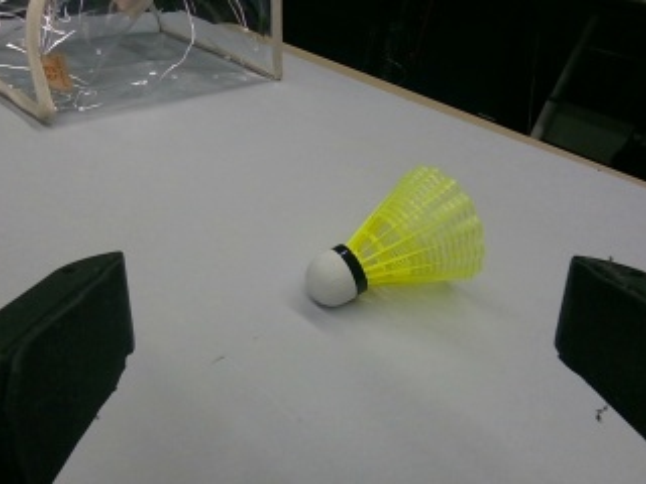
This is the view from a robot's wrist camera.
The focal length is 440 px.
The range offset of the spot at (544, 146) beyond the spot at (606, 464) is 31.6 cm.
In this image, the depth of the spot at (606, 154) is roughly 148.9 cm.
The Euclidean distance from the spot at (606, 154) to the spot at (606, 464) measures 160.2 cm.
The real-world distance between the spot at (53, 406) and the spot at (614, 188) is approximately 43.6 cm.
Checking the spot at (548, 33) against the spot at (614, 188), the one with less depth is the spot at (614, 188).
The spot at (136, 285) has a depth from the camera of 20.7 cm.
